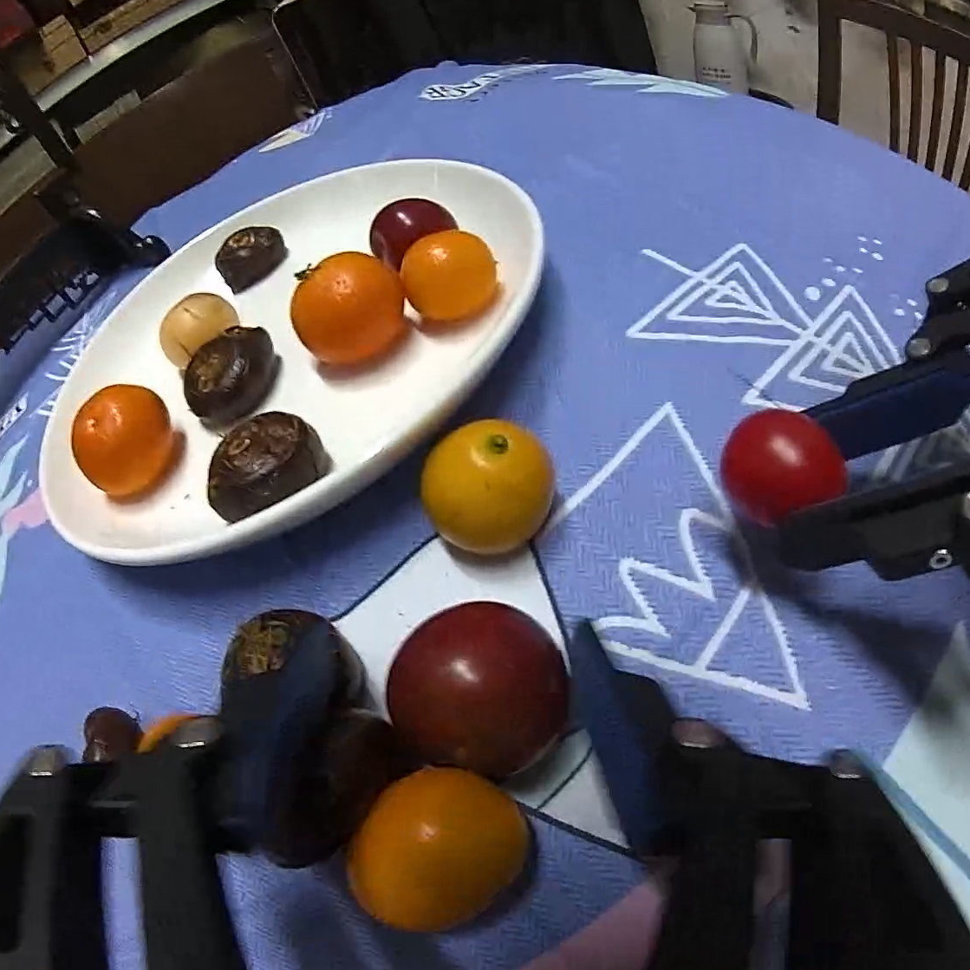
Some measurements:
1. What width must the gripper clear to close on the yellow citrus at (486, 486)?
0.035 metres
2. What's farther from the viewpoint: the oval white plate at (515, 216) or the dark red tomato at (478, 688)?
the oval white plate
3. Determine whether the yellow citrus at (486, 486) or the glossy orange at (439, 846) is closer to the camera.
the glossy orange
4. Compute the norm of the vector from the dark red tomato at (478, 688) to the glossy orange at (439, 846).
0.034 metres
